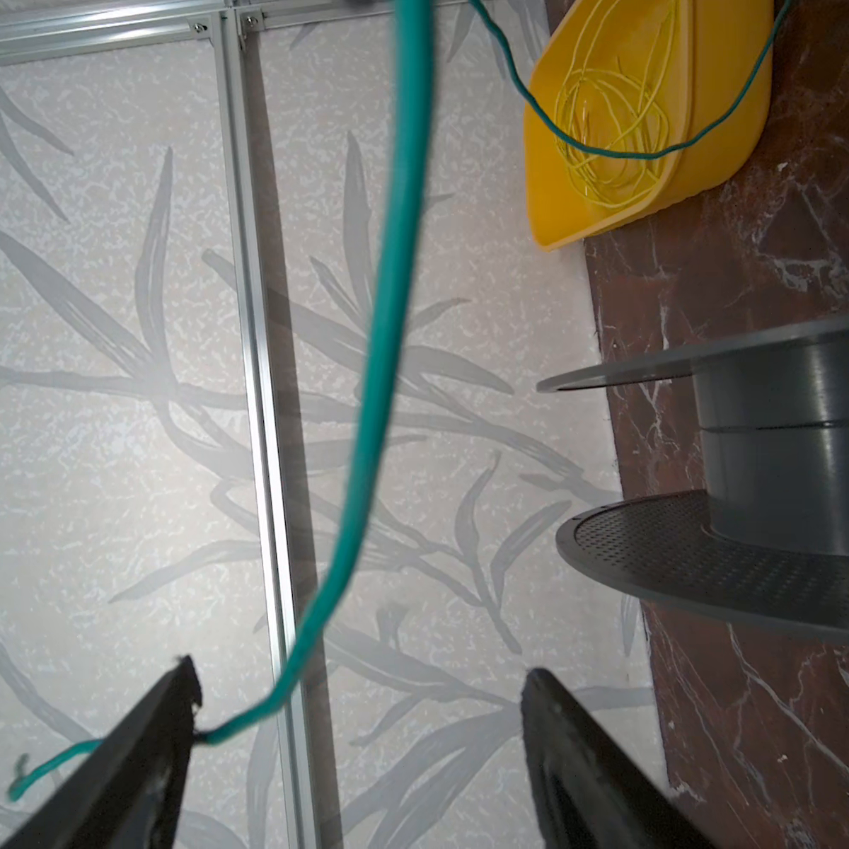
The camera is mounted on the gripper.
TCP advance needed to reach the yellow tub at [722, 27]	275 mm.
lateral correction for the yellow tub	212 mm to the right.
